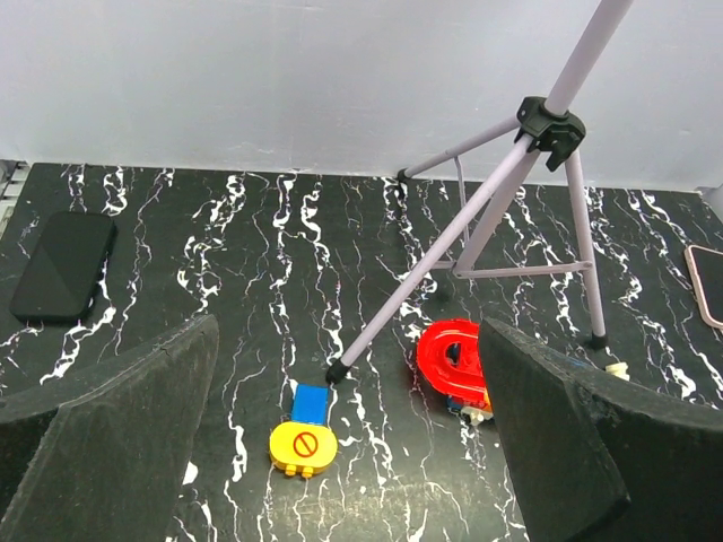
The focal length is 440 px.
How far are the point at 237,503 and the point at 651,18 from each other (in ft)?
2.384

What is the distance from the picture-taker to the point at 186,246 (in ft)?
1.842

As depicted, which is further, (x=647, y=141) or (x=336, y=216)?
(x=647, y=141)

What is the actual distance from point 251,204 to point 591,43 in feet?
1.450

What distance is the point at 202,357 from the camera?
0.136 m

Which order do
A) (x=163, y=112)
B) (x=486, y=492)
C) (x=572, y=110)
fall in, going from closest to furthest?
(x=486, y=492) < (x=163, y=112) < (x=572, y=110)

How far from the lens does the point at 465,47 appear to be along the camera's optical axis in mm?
546

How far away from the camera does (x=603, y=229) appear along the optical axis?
704 millimetres

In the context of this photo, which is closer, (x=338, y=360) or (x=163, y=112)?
(x=338, y=360)

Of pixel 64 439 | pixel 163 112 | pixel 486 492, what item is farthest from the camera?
pixel 163 112

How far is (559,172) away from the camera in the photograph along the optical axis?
0.737m

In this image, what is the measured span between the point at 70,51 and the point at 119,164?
0.161 metres

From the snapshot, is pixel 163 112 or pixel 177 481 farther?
pixel 163 112

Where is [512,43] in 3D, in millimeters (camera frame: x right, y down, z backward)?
(200, -290, -550)

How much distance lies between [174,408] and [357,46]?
522 mm

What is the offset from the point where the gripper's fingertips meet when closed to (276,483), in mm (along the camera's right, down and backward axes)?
(-72, 182, -271)

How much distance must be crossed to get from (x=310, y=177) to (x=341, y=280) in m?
0.190

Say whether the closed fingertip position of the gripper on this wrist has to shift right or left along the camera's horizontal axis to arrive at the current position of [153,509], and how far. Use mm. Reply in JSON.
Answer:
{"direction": "left", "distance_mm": 45}

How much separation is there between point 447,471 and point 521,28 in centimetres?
52.0

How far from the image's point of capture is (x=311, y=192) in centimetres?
65.1

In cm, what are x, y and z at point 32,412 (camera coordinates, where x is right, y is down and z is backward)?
(-5.1, 2.2, -6.9)

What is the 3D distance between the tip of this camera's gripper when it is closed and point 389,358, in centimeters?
37.7

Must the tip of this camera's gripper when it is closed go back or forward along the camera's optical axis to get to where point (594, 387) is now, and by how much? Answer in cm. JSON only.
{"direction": "back", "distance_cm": 6.3}

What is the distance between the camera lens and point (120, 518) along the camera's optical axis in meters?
0.089

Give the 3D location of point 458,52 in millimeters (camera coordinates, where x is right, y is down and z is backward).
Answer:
(132, -279, -551)

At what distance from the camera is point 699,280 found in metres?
0.659

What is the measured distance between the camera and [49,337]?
0.467 m
